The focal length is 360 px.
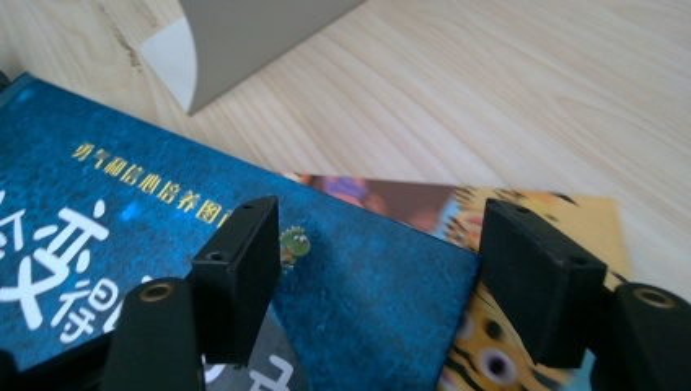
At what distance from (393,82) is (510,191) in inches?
3.99

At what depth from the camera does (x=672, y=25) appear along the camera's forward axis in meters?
0.176

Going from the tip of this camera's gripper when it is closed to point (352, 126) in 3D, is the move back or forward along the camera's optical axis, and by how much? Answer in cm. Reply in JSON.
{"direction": "forward", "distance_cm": 6.5}

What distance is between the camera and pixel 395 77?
18.9 cm

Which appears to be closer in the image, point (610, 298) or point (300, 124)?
point (610, 298)

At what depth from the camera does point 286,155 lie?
0.175m

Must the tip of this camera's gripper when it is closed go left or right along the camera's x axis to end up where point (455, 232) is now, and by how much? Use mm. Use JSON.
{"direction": "right", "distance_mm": 26}

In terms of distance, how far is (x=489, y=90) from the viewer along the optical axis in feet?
0.573

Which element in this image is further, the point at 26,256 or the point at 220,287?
the point at 26,256

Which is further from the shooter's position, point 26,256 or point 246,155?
point 246,155

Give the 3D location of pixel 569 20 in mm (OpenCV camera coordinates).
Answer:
(120, -94, 188)

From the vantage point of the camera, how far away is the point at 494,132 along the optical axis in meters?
0.163

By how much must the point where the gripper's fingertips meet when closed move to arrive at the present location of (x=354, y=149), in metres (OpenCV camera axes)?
(-0.004, -0.029, 0.059)

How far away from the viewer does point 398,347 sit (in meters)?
0.079

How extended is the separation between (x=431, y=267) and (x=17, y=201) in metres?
0.149

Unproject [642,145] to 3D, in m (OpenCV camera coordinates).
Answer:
(0.126, -0.021, 0.149)

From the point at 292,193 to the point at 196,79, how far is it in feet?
0.391

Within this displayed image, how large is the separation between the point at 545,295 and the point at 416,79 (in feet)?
0.470

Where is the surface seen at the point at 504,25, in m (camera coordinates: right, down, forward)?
(0.088, -0.094, 0.194)

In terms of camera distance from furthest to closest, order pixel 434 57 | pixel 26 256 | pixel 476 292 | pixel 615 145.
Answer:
1. pixel 434 57
2. pixel 615 145
3. pixel 26 256
4. pixel 476 292

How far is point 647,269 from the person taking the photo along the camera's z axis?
0.417 feet

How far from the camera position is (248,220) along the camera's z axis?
79mm

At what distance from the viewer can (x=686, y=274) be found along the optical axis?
12.4cm

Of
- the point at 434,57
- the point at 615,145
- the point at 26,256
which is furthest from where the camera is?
the point at 434,57

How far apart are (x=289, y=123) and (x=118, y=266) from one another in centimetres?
10.9

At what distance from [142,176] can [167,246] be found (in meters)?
0.035

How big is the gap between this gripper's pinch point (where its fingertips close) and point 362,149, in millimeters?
65
